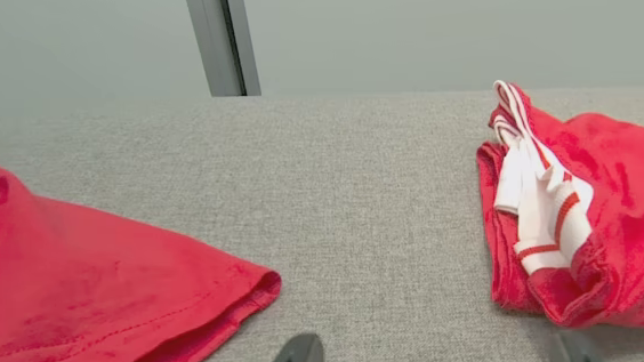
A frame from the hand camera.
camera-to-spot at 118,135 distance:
381 millimetres
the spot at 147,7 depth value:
767 millimetres
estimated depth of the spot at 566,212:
168 millimetres
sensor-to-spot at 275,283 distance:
223 millimetres
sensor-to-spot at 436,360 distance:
181 millimetres
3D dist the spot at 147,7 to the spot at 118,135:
431 millimetres
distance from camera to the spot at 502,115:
291 millimetres
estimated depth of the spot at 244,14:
758 millimetres
